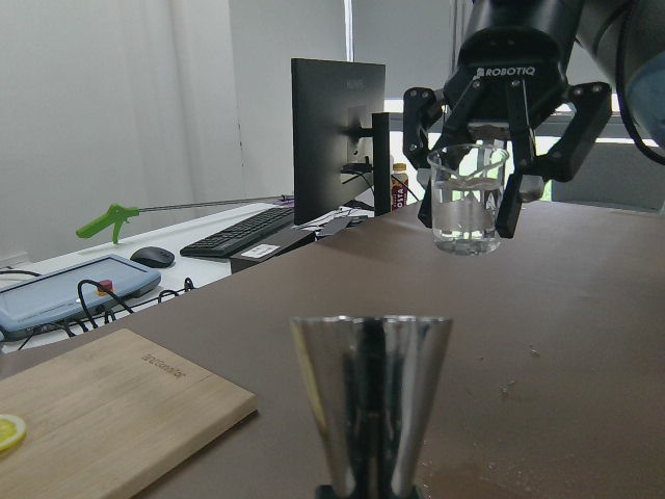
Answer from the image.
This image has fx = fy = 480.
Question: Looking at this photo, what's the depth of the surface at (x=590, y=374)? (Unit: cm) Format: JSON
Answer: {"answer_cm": 48.2}

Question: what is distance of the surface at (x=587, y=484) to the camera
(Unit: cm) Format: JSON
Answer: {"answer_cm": 35.4}

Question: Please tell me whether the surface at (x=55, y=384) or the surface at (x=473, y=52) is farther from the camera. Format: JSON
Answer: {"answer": "surface at (x=55, y=384)"}

